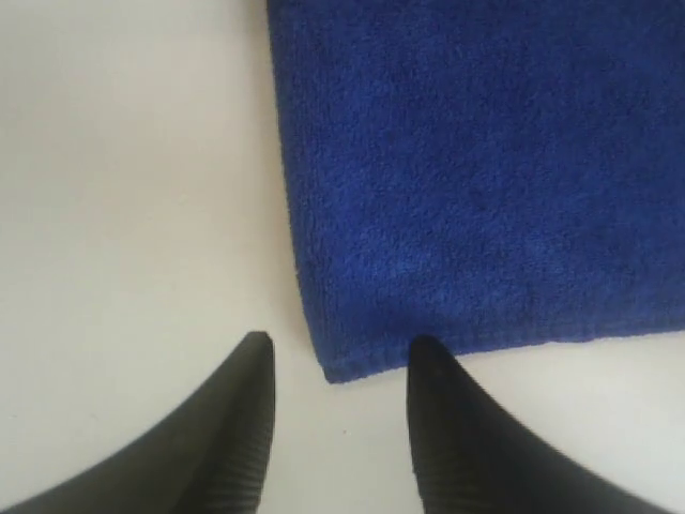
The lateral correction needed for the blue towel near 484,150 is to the right.
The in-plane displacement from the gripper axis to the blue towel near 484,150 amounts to 0.043 m to the right and 0.041 m up.
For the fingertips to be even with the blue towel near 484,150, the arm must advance 0.052 m.
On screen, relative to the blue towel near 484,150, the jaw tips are lower.
